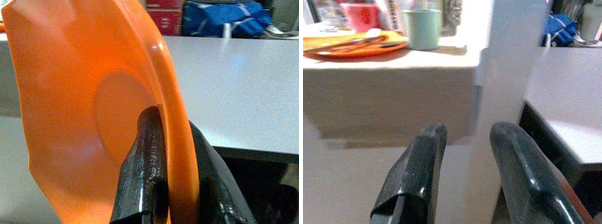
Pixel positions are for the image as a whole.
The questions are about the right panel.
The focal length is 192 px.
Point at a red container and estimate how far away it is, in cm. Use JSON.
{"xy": [361, 15], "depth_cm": 57.6}
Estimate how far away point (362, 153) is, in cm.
42.5
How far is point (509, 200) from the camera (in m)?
0.08
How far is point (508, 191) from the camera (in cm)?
8.0
